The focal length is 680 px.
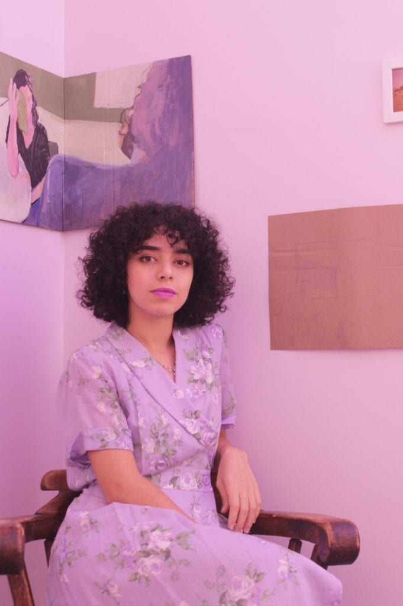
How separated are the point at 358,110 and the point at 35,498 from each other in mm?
1182

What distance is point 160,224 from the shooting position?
4.68 feet

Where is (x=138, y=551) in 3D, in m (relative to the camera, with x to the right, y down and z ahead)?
(-0.11, 0.42, 1.15)

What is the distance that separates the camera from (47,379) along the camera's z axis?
1708 mm

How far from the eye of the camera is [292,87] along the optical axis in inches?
61.0

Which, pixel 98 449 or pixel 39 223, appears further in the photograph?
pixel 39 223

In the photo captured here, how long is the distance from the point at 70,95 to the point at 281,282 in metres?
0.76

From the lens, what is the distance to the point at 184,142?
164 cm

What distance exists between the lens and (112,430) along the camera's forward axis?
49.8 inches

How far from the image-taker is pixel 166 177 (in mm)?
1645

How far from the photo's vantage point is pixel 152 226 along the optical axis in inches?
55.8

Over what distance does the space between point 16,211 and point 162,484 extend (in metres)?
0.73

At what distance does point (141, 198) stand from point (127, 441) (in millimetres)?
647

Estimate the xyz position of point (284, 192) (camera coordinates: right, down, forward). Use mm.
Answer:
(190, -252, 1545)

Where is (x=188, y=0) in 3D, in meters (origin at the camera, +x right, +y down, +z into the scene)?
(-0.03, -0.74, 1.66)

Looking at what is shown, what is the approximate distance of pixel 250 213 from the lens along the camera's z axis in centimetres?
158

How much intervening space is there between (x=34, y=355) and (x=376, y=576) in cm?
93

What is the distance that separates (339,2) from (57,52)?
28.8 inches

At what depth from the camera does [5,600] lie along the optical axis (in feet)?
5.10

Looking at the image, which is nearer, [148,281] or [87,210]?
[148,281]

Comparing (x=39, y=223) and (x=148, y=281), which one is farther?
(x=39, y=223)
